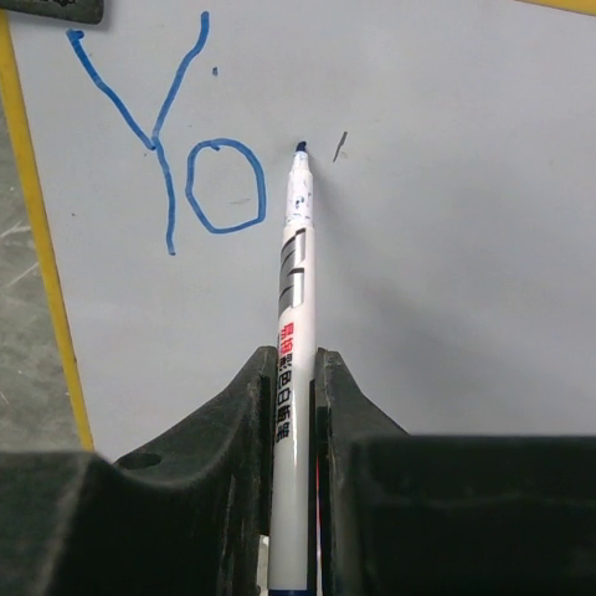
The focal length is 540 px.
Operator: Seen from the camera, which is farther off, the marker or the whiteboard?
A. the whiteboard
B. the marker
Robot: A
Operator: Could you tell me the width of the short blue stroke?
A. 1.4 centimetres
B. 2.8 centimetres
Robot: B
